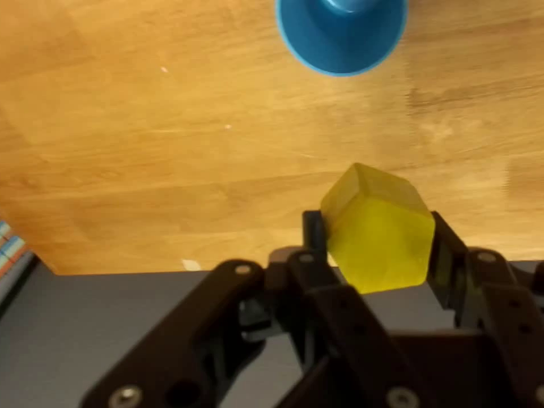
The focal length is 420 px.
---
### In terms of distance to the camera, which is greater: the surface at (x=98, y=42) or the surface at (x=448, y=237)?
the surface at (x=98, y=42)

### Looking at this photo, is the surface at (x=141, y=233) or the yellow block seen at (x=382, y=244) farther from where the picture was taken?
the surface at (x=141, y=233)

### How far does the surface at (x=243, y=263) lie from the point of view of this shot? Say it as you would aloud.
twelve centimetres

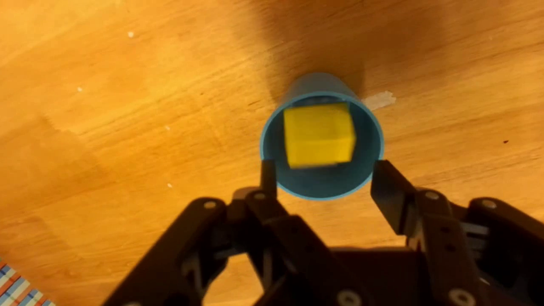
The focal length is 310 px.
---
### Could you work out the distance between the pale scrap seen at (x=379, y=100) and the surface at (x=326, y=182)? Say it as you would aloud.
ten centimetres

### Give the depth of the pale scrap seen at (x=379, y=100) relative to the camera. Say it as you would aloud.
twenty-seven centimetres

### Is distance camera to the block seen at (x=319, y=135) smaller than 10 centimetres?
no

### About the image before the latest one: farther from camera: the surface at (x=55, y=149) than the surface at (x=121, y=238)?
no

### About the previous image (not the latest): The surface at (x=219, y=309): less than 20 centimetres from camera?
yes

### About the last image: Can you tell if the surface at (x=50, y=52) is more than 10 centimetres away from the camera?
yes

